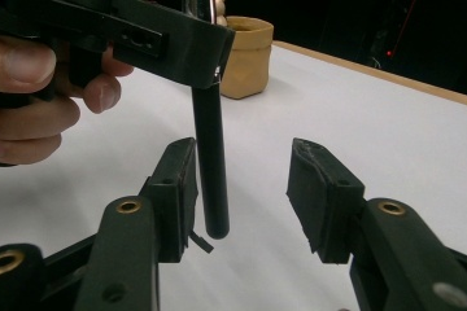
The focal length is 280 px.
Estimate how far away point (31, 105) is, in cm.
15.5
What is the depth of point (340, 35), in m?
1.31
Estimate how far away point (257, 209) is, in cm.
19.5
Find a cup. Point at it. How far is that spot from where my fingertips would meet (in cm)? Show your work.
Where the fingertips would meet: pixel (243, 171), depth ≈ 11.2 cm
Cup: pixel (245, 55), depth ≈ 30.5 cm
Ahead = object depth − fingertip depth = 30.5 − 11.2 = 19.3 cm
Right of the fingertips ≈ 1.8 cm
Down from the fingertips ≈ -11.5 cm
Straight-line distance = √(ahead² + right² + down²) = √(19.3² + 1.8² + (-11.5)²) = 22.5 cm
